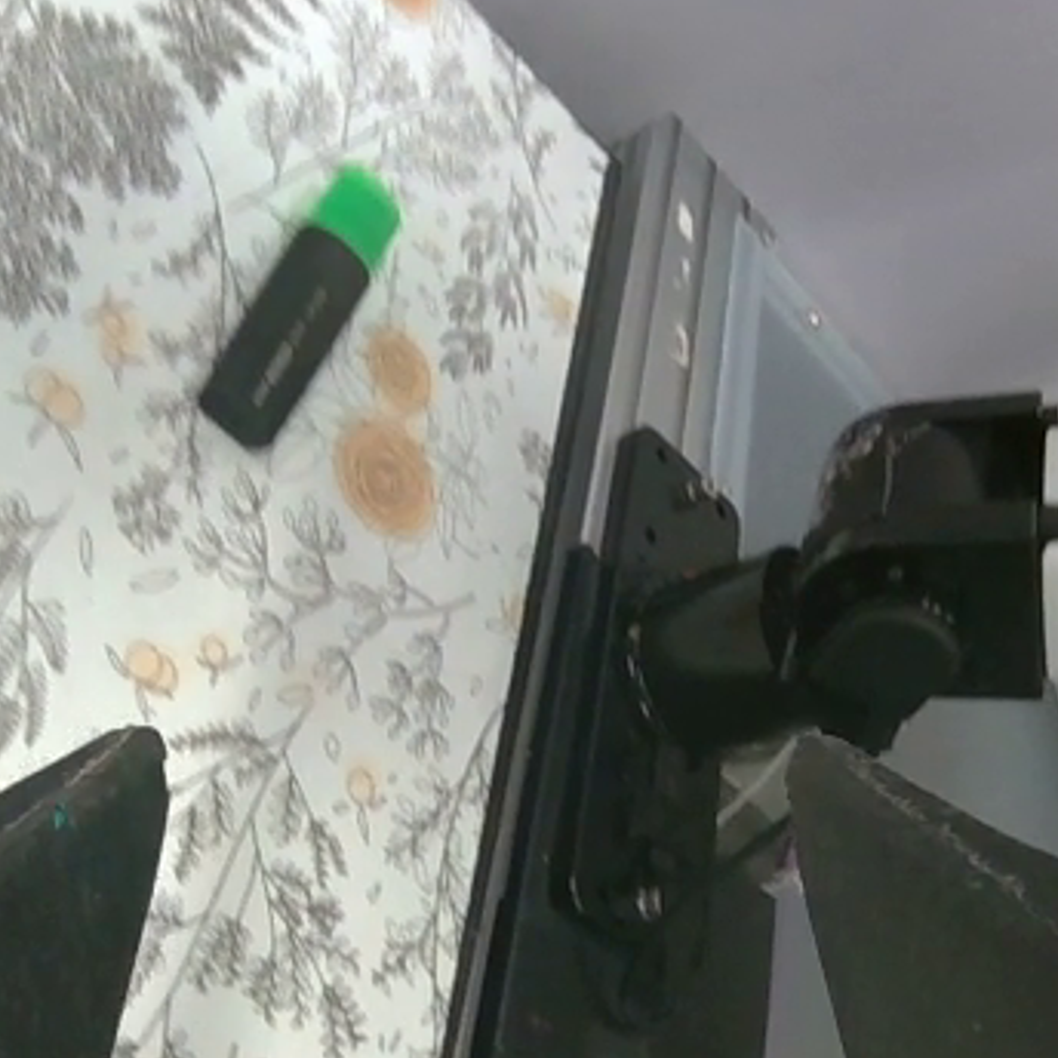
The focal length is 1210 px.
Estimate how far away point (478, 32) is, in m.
0.475
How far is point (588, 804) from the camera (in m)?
0.377
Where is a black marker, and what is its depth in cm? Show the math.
Location: (266, 367)
Edge pixels: (261, 280), (340, 328)
Size in the image = √((340 - 261)² + (328 - 280)²) = 92 px
True size ≈ 2.5 cm
Depth = focal length · true size / size in the image = 1210 · 2.5 / 92 = 32.9 cm
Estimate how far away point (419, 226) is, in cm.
41.2
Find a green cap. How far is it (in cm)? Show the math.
Location: (346, 210)
Edge pixels: (324, 185), (392, 238)
Size in the image = √((392 - 324)² + (238 - 185)²) = 86 px
True size ≈ 2.5 cm
Depth = focal length · true size / size in the image = 1210 · 2.5 / 86 = 35.2 cm
